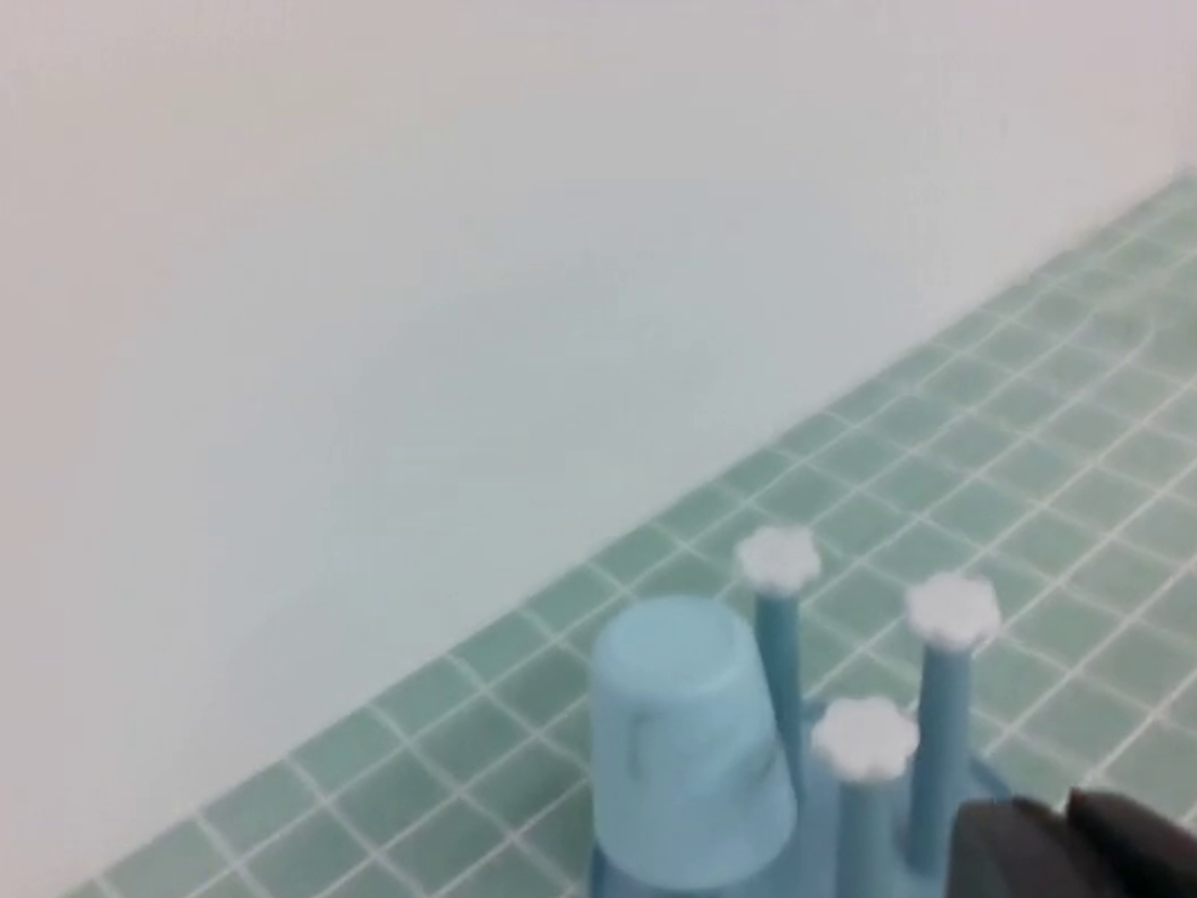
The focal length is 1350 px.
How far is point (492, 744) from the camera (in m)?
0.627
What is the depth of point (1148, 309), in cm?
84.3
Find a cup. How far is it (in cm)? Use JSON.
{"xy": [686, 749], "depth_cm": 46.1}
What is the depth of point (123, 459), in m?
0.505
